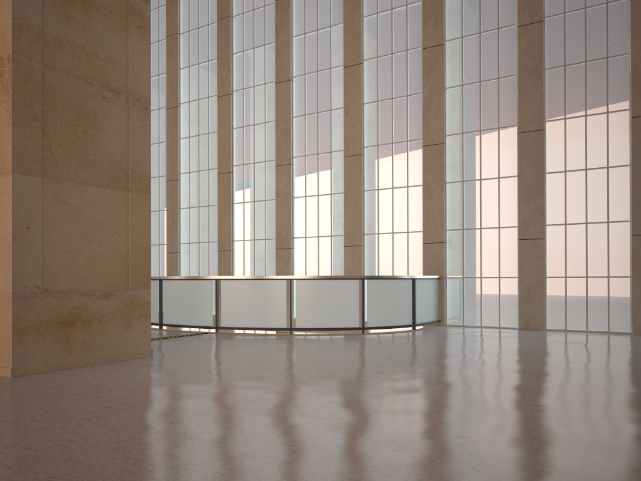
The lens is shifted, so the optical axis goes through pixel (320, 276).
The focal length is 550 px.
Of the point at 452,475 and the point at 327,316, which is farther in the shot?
the point at 327,316

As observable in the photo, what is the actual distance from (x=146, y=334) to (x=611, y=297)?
1358cm

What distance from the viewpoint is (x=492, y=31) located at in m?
18.8

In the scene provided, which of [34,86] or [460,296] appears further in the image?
[460,296]

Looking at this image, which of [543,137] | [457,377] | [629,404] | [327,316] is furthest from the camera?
[543,137]

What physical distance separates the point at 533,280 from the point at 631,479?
46.3 ft

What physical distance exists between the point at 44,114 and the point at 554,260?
14.9 m

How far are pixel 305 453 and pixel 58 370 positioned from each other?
6758 mm

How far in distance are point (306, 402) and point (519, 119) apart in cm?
1435

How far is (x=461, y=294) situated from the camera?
63.5ft

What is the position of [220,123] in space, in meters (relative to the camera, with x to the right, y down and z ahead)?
(-4.52, -6.96, 25.07)

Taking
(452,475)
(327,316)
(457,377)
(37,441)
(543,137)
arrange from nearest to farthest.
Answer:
(452,475) < (37,441) < (457,377) < (327,316) < (543,137)

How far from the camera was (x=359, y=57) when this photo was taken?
2132 cm

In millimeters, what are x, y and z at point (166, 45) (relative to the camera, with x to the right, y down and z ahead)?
(-7500, -11243, 26923)

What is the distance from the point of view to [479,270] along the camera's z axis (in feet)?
62.4

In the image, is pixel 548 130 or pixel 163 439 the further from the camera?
pixel 548 130

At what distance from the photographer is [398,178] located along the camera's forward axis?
67.6ft

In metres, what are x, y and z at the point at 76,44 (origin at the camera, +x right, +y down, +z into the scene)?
(-4.67, -4.46, 10.62)

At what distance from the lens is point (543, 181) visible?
17.8 metres

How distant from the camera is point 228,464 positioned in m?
5.02

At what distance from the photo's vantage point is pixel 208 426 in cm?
630

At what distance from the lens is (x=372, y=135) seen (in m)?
21.2

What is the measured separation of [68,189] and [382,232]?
41.6 ft
